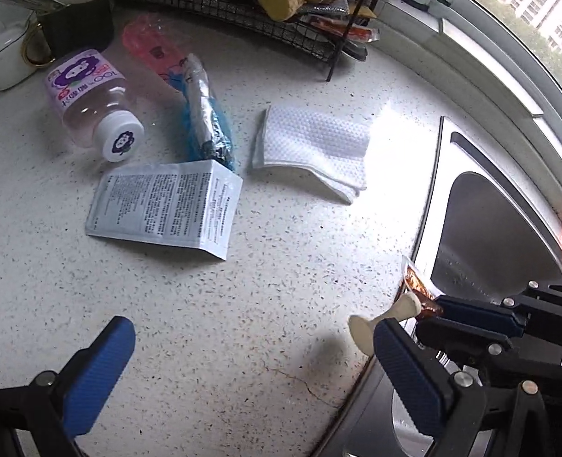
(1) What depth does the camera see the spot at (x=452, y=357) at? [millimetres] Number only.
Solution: 114
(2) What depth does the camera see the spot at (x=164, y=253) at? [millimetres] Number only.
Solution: 184
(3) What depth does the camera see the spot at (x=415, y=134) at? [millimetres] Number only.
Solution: 280
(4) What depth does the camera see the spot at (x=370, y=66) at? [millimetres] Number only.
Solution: 309
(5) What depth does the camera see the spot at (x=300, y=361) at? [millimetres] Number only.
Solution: 179
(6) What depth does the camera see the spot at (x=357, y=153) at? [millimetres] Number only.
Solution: 235
